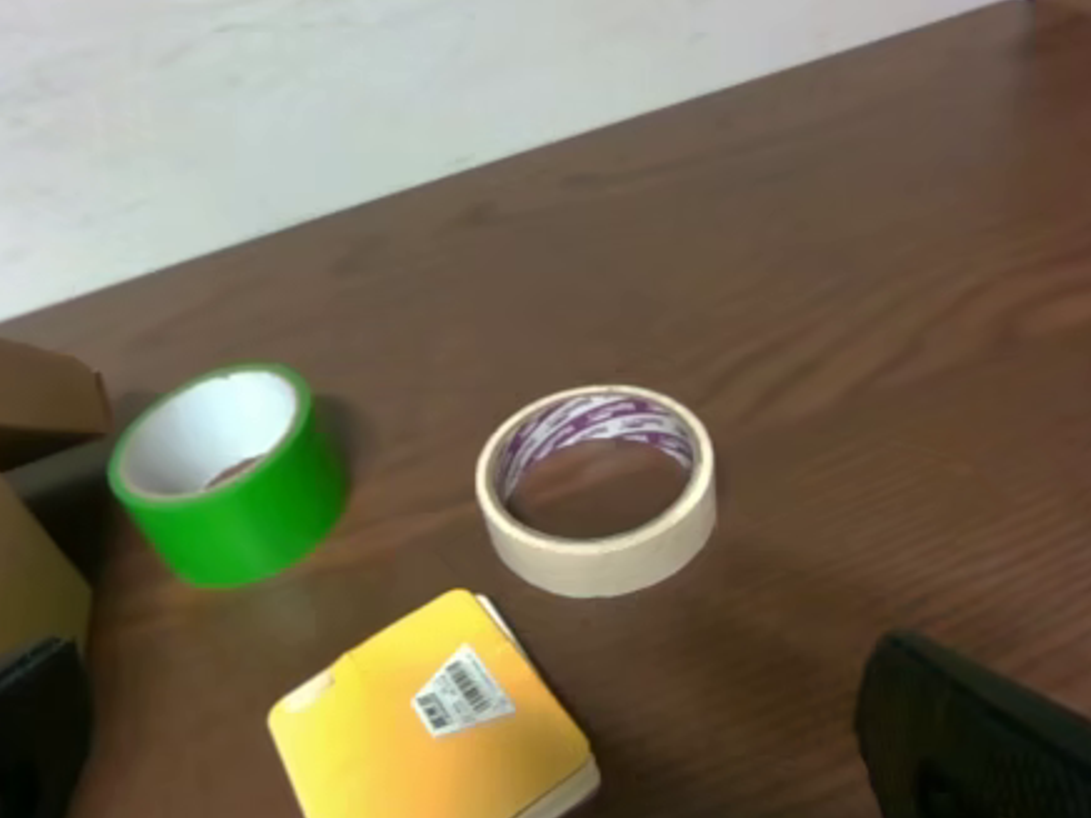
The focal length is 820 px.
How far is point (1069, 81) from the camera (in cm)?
49.8
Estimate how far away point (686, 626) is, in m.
0.27
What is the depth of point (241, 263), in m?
0.58
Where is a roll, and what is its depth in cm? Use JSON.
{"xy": [606, 566], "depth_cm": 27.7}
